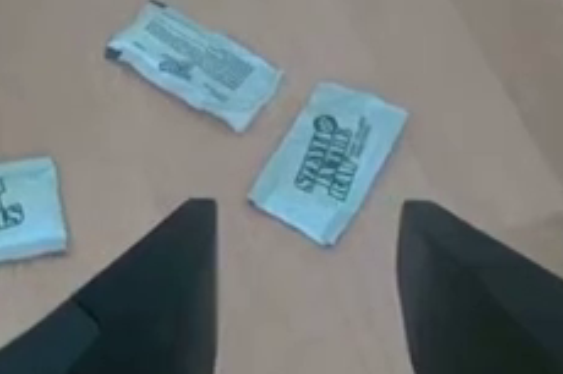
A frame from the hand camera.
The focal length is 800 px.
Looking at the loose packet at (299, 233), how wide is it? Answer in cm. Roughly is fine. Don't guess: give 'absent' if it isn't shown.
3 centimetres
